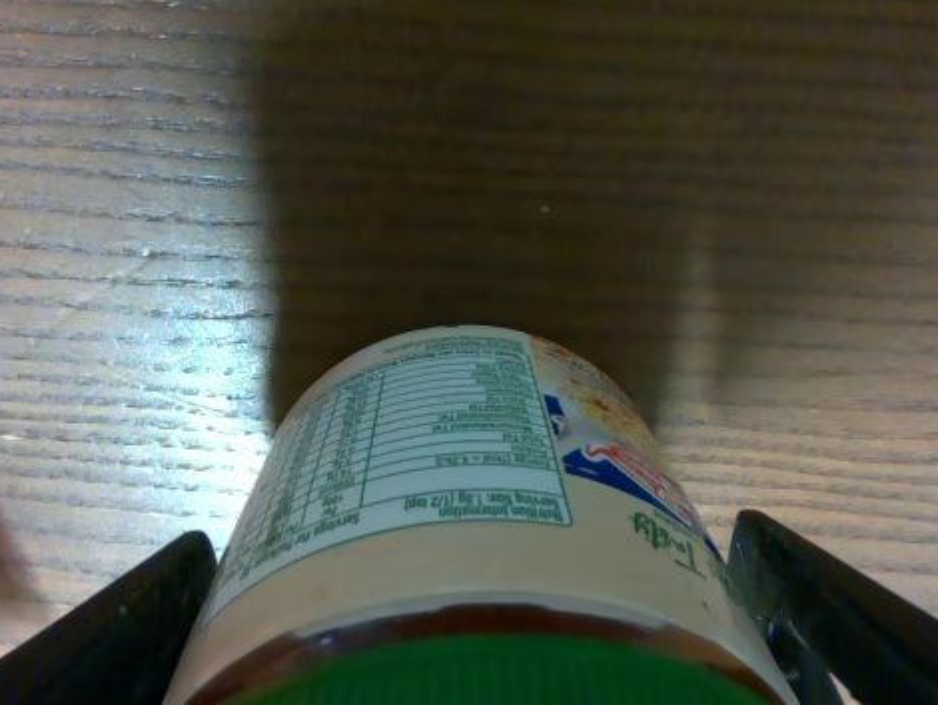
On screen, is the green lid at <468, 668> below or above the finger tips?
below

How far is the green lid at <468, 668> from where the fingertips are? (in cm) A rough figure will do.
4

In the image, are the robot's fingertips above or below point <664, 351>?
below

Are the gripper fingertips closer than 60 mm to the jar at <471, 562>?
yes

